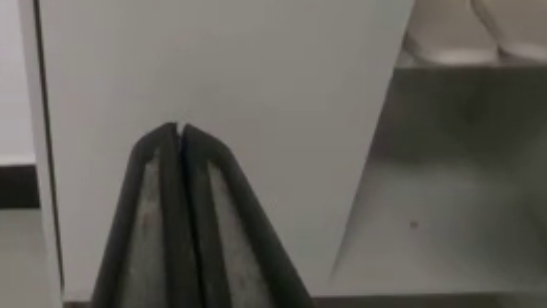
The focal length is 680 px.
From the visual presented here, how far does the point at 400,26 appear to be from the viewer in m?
0.496

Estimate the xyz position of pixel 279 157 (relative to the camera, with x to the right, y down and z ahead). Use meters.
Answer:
(0.002, 0.003, 0.548)

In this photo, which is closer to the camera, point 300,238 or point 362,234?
point 300,238

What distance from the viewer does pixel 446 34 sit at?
0.615 meters

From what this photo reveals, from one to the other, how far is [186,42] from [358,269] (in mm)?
350

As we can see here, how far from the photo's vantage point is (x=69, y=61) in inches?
17.43

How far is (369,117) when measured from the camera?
0.543 metres

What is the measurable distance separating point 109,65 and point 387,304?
19.98 inches

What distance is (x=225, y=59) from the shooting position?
1.565 feet

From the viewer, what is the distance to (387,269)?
72.4 cm

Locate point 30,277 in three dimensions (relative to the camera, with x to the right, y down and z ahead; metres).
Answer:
(-0.299, 0.152, 0.798)

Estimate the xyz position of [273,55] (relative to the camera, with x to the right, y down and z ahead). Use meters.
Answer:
(-0.003, -0.068, 0.485)

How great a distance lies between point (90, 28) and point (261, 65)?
0.405ft

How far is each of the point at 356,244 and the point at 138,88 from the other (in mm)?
349

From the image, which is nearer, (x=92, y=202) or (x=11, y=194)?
(x=92, y=202)

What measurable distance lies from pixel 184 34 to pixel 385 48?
0.471 ft

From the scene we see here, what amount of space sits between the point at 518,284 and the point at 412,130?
0.767ft

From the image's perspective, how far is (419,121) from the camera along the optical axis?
0.900m

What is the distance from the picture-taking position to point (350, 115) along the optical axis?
21.22 inches

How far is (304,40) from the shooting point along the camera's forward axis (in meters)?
0.484
